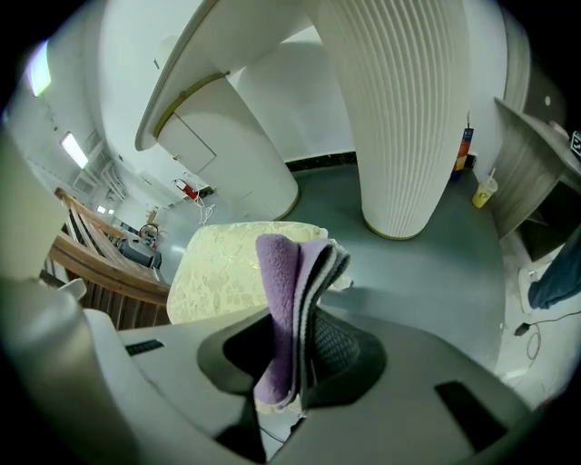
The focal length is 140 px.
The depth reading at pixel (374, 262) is 468 millimeters.
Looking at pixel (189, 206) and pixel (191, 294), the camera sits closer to pixel (191, 294).
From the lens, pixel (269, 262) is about 89 millimeters away.
